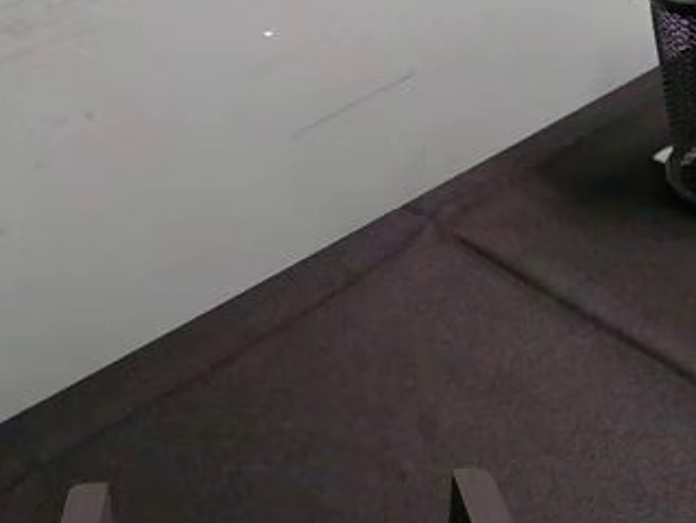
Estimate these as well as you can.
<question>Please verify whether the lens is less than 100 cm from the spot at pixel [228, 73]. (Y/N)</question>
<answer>Y</answer>
